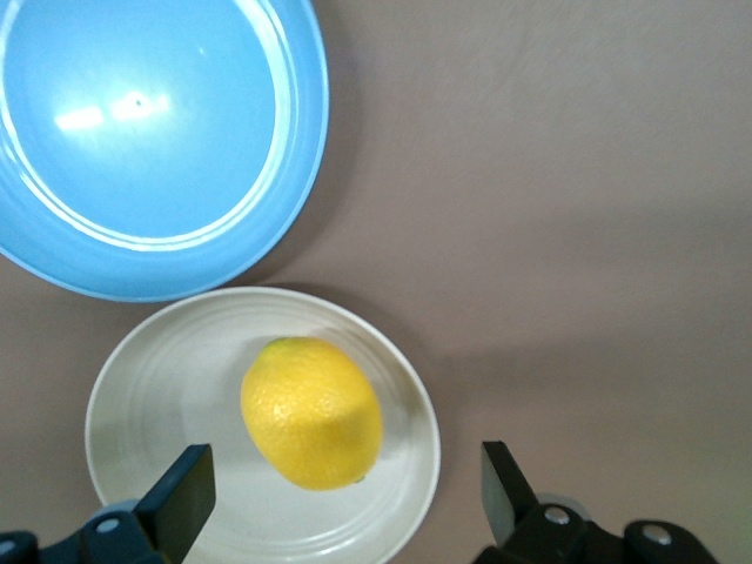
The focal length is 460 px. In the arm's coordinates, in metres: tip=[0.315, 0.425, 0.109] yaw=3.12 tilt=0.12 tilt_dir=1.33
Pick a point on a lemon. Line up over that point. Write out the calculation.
Lemon: pixel (309, 402)
Going straight down, the gripper lands at: (360, 364)
Error right in the picture ~ -0.023 m
Error up in the picture ~ -0.008 m
Picture right, in the arm's axes = (cos(yaw), sin(yaw)) = (cos(3.12), sin(3.12)) = (-1.000, 0.022)
Picture up, in the arm's axes = (-sin(yaw), cos(yaw)) = (-0.022, -1.000)
Move = error right * picture right + error up * picture up = -0.023 * (-1.000, 0.022) + (-0.008) * (-0.022, -1.000) = (0.023, 0.007) m
New position = tip + move = (0.315, 0.425) + (0.023, 0.007) = (0.338, 0.432) m
Length of the move = sqrt(0.023**2 + 0.007**2) = 0.024 m
Lined up before the move (within 0.02 m)? 0.024 >= 0.02, so no
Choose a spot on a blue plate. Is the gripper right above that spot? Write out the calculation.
Blue plate: pixel (162, 128)
Going straight down, the gripper lands at: (360, 364)
Error right in the picture ~ -0.098 m
Error up in the picture ~ 0.121 m
Picture right, in the arm's axes = (cos(yaw), sin(yaw)) = (cos(3.12), sin(3.12)) = (-1.000, 0.022)
Picture up, in the arm's axes = (-sin(yaw), cos(yaw)) = (-0.022, -1.000)
Move = error right * picture right + error up * picture up = -0.098 * (-1.000, 0.022) + 0.121 * (-0.022, -1.000) = (0.095, -0.123) m
New position = tip + move = (0.315, 0.425) + (0.095, -0.123) = (0.410, 0.302) m
Length of the move = sqrt(0.095**2 + (-0.123)**2) = 0.155 m
Lined up (within 0.02 m)? 0.155 >= 0.02, so no
